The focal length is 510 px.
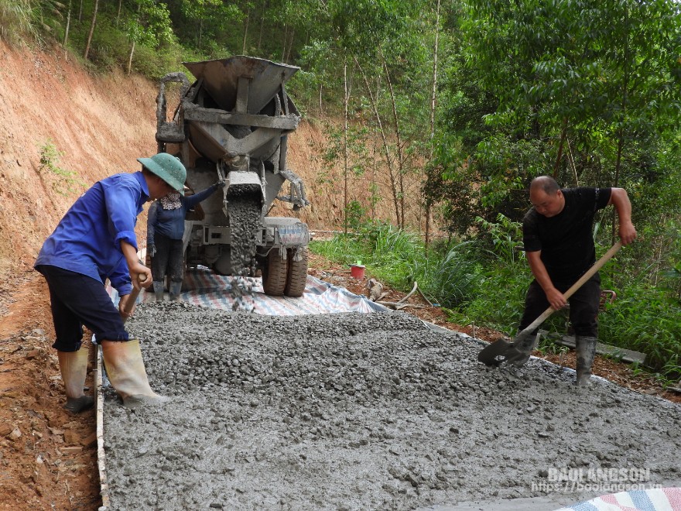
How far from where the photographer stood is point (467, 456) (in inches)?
96.0

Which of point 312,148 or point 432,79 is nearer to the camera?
point 432,79

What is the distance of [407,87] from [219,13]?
8116 millimetres

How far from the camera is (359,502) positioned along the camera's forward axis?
2.02 meters

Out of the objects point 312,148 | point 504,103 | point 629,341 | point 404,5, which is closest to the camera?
point 629,341

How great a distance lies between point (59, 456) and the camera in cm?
246

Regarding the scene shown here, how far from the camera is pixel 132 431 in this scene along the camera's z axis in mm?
2492

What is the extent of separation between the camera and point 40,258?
2646mm

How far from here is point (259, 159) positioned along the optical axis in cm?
611

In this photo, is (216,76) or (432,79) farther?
(432,79)

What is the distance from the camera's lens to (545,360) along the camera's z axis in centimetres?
415

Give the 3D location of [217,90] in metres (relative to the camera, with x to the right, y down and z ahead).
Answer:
(-1.38, -1.85, 5.74)

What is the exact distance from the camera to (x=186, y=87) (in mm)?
5809

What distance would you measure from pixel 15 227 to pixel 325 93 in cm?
1477

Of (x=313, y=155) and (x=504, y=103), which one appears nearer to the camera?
(x=504, y=103)

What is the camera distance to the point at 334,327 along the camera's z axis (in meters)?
4.57

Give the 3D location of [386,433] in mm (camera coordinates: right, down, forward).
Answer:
(235, 907, 2617)

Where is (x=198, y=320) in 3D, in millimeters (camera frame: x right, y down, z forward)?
(-1305, 594, 4711)

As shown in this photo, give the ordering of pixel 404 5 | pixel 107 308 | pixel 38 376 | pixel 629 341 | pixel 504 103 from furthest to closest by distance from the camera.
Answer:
pixel 404 5, pixel 504 103, pixel 629 341, pixel 38 376, pixel 107 308

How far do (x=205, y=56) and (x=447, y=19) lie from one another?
863cm

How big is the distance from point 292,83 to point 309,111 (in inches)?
62.3

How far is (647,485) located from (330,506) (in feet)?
4.74

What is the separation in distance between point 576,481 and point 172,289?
4477 mm
